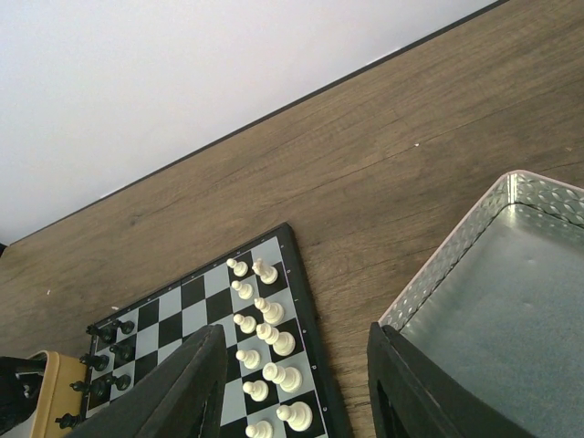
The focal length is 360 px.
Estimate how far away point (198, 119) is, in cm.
57.0
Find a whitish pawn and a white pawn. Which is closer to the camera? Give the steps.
Whitish pawn: at (240, 266), depth: about 37.3 cm
White pawn: at (272, 310), depth: about 31.8 cm
Compare the depths: 31.8 < 37.3
Closer to the camera: white pawn
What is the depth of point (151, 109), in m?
0.547
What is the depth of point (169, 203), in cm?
54.2
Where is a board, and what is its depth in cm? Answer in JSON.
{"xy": [202, 298], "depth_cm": 38.4}
